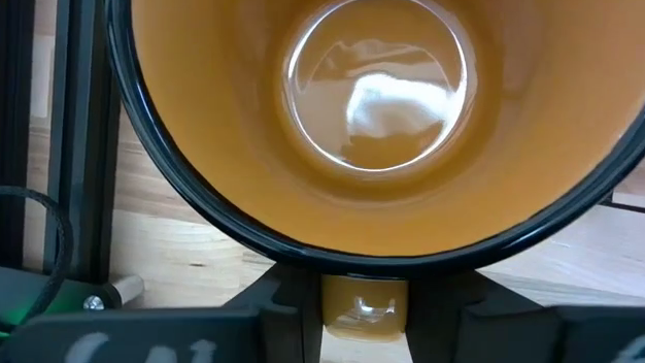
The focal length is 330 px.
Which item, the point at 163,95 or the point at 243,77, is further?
the point at 243,77

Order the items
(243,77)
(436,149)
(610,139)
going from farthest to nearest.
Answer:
(436,149) > (243,77) > (610,139)

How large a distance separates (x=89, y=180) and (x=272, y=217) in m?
0.14

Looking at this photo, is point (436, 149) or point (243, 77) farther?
point (436, 149)

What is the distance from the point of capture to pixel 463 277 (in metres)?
0.07

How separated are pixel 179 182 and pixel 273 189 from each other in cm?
3.1

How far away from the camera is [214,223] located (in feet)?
0.23

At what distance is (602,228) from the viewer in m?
0.14

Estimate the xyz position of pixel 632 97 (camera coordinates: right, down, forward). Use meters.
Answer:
(0.060, -0.016, 0.063)

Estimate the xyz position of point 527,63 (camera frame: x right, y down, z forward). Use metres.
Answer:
(0.063, -0.037, 0.102)

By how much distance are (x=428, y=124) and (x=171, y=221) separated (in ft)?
0.45

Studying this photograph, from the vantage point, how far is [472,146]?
0.12 metres

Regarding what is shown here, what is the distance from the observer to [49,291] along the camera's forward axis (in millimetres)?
157

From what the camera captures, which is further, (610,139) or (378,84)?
(378,84)

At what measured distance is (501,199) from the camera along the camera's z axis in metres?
0.08

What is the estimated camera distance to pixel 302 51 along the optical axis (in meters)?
0.14

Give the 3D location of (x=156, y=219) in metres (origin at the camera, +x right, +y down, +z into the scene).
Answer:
(-0.089, 0.020, 0.178)

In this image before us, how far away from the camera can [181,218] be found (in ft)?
0.57

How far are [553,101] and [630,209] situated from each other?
0.319 feet

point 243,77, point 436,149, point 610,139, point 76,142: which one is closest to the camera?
point 610,139

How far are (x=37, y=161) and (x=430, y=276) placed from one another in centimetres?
21.7

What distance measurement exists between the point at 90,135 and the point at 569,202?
0.643 feet

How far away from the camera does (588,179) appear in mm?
62
